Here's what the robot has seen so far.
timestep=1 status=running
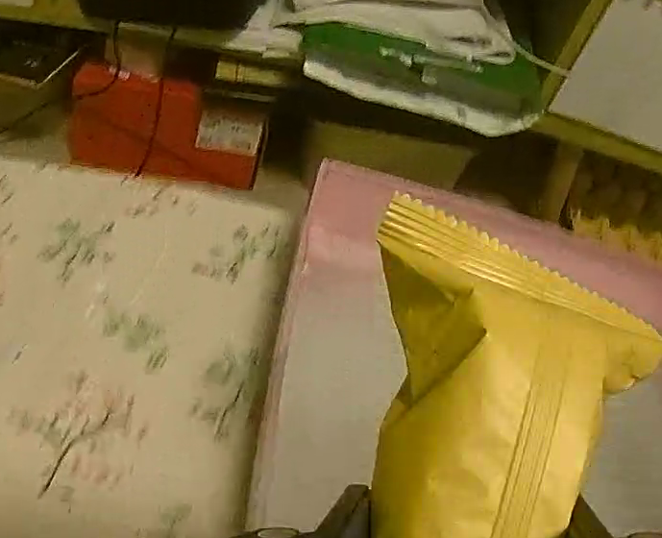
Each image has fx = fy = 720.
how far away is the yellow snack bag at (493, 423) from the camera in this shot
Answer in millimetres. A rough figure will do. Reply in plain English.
Looks like 127mm.
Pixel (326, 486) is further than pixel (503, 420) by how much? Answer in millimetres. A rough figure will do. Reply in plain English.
Around 150mm deeper.
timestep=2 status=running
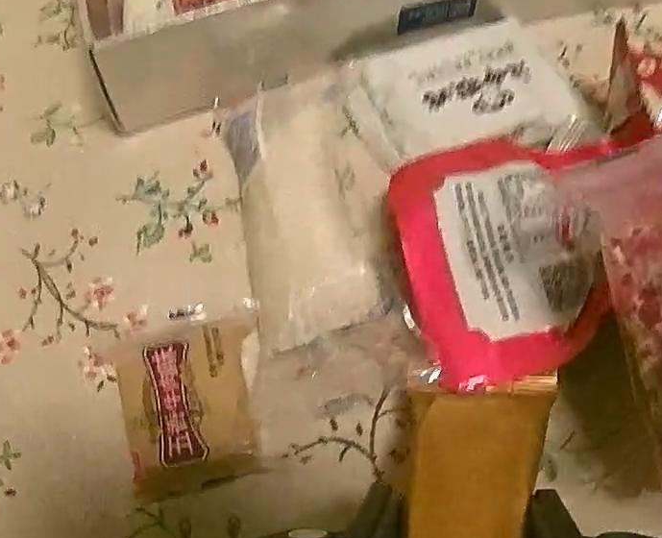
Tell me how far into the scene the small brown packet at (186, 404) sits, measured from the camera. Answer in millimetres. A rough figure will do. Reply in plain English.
The depth is 191mm.
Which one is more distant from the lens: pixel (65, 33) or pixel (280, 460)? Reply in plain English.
Pixel (65, 33) is further away.
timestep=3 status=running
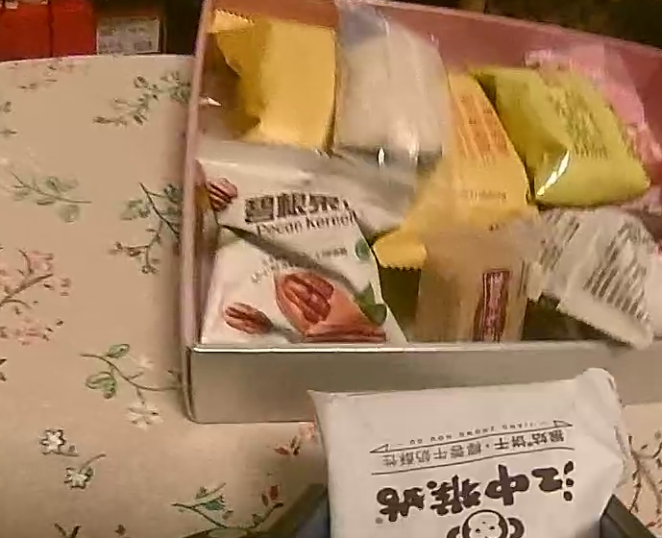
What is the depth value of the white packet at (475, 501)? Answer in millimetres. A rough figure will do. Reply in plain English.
I'd estimate 131mm.
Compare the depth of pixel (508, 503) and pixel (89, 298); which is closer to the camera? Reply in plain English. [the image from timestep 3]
Pixel (508, 503) is closer.
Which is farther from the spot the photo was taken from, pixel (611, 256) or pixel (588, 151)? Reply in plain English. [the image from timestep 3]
That's pixel (588, 151).
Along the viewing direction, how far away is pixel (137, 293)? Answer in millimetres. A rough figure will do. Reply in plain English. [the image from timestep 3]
It's 261mm away.
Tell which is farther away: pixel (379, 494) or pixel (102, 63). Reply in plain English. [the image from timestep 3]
Pixel (102, 63) is more distant.
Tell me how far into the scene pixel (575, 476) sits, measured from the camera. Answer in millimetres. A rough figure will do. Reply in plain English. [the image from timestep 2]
Estimated at 194mm.
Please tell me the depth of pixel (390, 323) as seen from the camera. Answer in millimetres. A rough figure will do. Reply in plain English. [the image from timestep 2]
219mm or so.
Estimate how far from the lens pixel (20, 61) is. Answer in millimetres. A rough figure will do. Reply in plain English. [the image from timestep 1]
Depth: 713mm.
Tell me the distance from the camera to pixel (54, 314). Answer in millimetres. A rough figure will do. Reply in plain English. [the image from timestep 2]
It's roughly 225mm from the lens.
